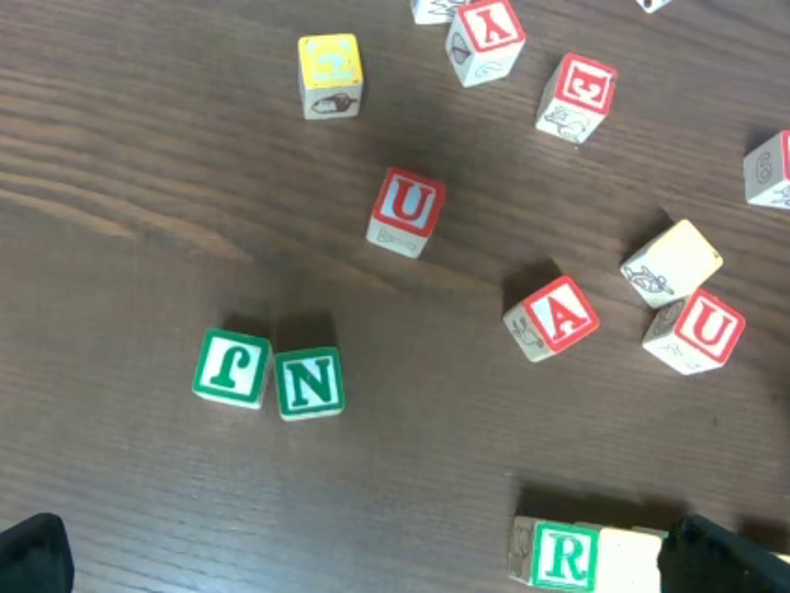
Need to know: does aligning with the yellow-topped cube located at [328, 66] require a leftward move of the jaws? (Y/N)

Y

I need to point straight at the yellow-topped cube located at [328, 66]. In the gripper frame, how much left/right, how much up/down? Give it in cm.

left: 1.5 centimetres, then up: 6.0 centimetres

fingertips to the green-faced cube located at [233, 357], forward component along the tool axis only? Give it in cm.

17.0 centimetres

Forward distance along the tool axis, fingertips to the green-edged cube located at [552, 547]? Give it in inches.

5.1 inches

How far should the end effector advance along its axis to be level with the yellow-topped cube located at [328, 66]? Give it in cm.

26.4 centimetres

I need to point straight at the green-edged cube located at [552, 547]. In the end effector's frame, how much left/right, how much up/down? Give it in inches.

right: 3.4 inches, then down: 5.1 inches

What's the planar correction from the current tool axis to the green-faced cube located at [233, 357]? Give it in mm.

left: 56 millimetres, then down: 56 millimetres

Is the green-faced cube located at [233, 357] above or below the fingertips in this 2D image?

above

